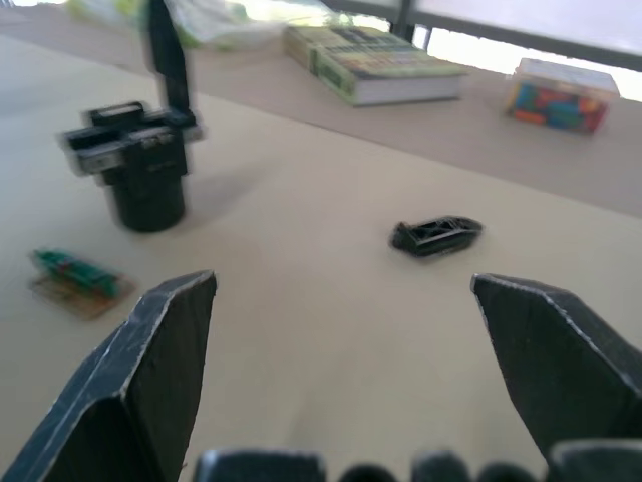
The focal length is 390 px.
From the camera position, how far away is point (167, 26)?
0.207 meters

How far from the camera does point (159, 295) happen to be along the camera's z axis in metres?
0.075

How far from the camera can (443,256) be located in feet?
0.856

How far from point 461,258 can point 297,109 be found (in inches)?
10.51

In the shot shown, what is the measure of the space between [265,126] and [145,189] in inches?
7.39

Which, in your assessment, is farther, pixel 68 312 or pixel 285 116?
pixel 285 116

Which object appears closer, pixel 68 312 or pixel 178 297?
pixel 178 297

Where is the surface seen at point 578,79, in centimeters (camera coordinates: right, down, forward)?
(28.5, -18.3, 44.2)

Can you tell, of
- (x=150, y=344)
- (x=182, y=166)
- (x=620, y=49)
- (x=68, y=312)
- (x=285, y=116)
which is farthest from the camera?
(x=620, y=49)

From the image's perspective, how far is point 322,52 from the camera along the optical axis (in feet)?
1.705

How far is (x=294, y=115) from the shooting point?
0.425 meters

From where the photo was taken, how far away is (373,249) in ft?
0.853

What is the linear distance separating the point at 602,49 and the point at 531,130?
42.4cm

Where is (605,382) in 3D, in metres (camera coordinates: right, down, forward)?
(0.043, 0.021, 0.061)

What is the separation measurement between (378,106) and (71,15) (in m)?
0.588

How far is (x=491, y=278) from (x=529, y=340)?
2.0 cm

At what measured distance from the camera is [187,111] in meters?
0.236

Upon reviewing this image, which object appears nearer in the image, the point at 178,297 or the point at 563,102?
the point at 178,297

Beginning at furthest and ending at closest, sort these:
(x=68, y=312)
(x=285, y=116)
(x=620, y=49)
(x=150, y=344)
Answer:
(x=620, y=49)
(x=285, y=116)
(x=68, y=312)
(x=150, y=344)

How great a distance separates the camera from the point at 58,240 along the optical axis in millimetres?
240

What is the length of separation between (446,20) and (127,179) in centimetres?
82.1

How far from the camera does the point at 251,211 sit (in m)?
0.282

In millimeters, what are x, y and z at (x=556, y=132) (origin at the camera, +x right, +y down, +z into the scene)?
(273, -130, 464)
